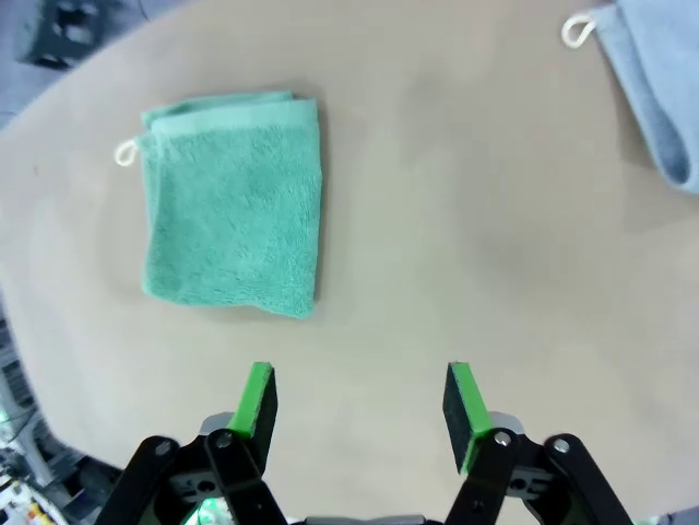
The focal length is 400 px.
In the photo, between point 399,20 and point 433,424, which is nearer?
point 399,20

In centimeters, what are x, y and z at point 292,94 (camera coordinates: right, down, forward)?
(-4.8, -14.4, 29.9)

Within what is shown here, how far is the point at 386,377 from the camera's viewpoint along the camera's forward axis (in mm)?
348

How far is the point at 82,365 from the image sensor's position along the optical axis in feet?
1.64

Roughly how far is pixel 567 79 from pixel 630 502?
43.1 cm

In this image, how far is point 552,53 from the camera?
0.766ft

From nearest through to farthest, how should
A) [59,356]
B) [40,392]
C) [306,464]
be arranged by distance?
[306,464] → [59,356] → [40,392]

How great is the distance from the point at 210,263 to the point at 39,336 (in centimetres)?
47.4

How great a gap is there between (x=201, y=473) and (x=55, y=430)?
828 millimetres

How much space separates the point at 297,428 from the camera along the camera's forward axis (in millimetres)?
395

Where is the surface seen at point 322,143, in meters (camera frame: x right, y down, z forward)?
(-0.023, -0.102, 0.305)

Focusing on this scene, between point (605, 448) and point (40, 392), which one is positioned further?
point (40, 392)

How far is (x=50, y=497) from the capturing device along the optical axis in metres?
1.11

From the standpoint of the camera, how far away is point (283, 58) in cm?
29.3

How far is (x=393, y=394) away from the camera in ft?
1.15

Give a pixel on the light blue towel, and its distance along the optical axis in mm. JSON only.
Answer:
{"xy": [655, 82], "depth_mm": 199}

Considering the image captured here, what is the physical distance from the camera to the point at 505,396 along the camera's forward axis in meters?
0.32

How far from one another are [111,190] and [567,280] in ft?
1.51
